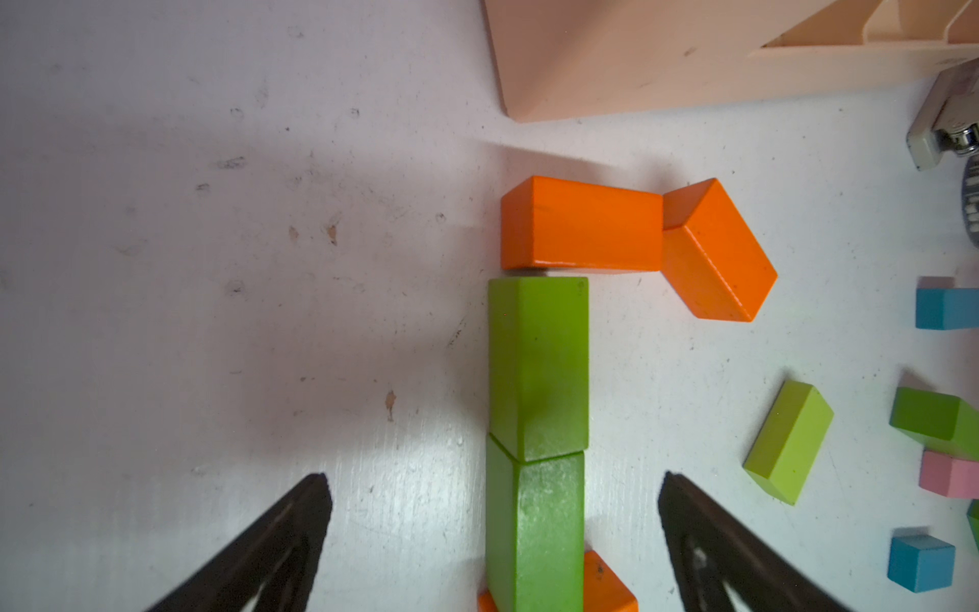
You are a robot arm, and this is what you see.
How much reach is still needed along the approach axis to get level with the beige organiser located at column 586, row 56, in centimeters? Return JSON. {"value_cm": 5.6}
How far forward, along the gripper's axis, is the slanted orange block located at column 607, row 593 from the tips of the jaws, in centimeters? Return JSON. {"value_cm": 1.3}
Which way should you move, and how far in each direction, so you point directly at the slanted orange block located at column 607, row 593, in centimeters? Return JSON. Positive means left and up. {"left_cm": -4.8, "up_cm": -7.7}
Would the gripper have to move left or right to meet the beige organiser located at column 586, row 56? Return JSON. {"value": "right"}
